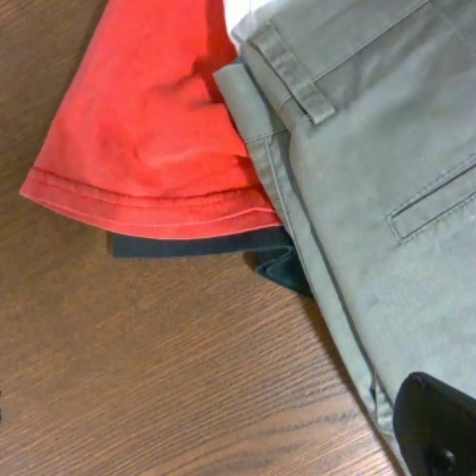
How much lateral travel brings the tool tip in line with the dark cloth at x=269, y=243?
It comes to 3.5 centimetres to the right.

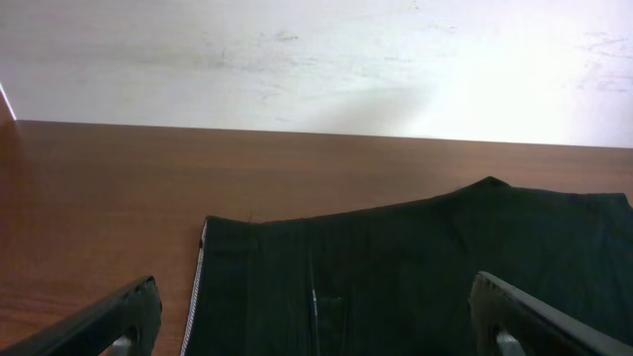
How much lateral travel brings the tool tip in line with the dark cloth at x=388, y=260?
It comes to 7.5 centimetres to the right.

